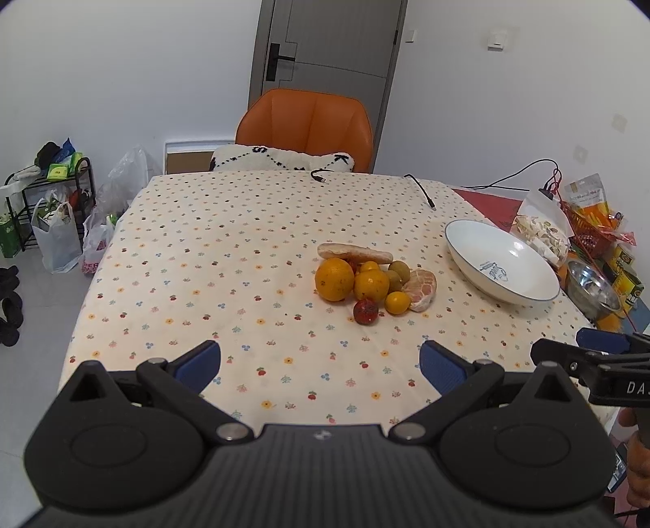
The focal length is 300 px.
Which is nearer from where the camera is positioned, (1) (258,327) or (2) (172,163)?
(1) (258,327)

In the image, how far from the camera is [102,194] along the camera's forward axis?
4.427ft

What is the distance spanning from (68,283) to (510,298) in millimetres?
1826

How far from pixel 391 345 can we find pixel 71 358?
1.012ft

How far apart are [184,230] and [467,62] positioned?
1455mm

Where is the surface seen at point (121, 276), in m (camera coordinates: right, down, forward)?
(-0.232, 0.006, 0.294)

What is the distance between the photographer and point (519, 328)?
0.326 m

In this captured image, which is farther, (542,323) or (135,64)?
(135,64)

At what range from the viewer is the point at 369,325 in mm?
300

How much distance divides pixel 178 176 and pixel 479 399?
629 mm

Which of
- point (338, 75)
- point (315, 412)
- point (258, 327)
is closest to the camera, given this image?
point (315, 412)

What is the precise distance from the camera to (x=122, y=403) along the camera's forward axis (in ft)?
0.197

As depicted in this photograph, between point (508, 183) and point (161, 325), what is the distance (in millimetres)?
1253

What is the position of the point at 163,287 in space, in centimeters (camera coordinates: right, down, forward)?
(-17.1, 1.7, 29.5)

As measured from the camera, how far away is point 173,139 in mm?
1512

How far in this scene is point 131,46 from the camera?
3.481ft

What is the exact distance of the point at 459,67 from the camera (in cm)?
111.6

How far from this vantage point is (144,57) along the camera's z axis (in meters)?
1.140

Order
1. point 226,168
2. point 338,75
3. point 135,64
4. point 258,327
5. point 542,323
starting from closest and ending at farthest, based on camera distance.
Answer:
point 258,327
point 542,323
point 226,168
point 135,64
point 338,75

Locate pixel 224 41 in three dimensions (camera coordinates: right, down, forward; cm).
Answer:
(-54.3, -128.1, 125.3)

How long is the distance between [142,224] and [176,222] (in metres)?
0.055

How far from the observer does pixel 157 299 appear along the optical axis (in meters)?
0.279
